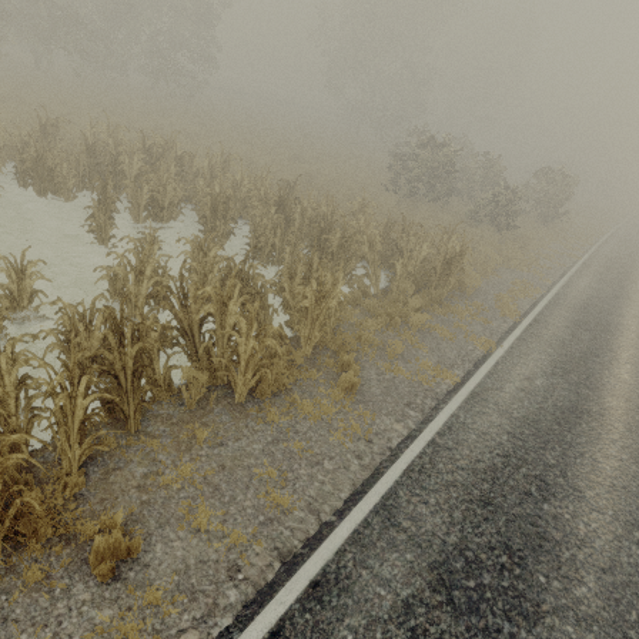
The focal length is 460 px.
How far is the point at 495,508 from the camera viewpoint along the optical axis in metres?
6.32

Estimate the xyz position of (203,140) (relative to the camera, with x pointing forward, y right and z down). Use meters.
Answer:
(24.60, -6.21, -9.35)

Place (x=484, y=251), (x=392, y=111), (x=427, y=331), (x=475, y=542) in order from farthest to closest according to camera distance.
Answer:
(x=392, y=111) → (x=484, y=251) → (x=427, y=331) → (x=475, y=542)

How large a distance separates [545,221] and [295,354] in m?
27.2

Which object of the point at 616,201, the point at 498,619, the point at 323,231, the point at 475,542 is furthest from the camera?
the point at 616,201

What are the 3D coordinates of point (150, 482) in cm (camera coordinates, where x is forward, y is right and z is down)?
(537, -209, 202)

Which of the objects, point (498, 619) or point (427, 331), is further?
point (427, 331)

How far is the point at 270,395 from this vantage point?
7.20 metres

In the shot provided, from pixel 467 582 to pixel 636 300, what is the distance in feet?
59.2

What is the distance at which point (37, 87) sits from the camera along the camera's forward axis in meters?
25.8

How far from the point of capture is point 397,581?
490 centimetres

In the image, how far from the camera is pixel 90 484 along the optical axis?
5.12 meters

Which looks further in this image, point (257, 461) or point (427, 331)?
point (427, 331)

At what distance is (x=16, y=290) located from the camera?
7883 millimetres

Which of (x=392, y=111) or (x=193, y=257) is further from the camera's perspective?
(x=392, y=111)

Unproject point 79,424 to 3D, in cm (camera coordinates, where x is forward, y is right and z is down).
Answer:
(486, -268, 118)

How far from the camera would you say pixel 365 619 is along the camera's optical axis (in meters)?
4.42

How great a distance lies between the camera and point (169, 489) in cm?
536

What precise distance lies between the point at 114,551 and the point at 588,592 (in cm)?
548
